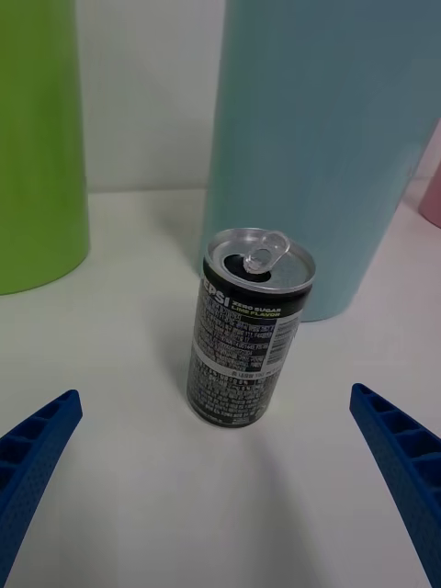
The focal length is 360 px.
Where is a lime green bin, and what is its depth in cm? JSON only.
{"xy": [38, 139], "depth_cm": 23.3}
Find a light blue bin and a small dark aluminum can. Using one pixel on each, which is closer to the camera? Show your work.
Light blue bin: at (322, 139), depth ≈ 21.1 cm
Small dark aluminum can: at (246, 334), depth ≈ 16.1 cm
Comparison: 16.1 < 21.1
Closer to the camera: small dark aluminum can
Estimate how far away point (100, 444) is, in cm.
19.3
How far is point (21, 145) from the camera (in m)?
0.228
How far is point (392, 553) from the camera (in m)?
0.165
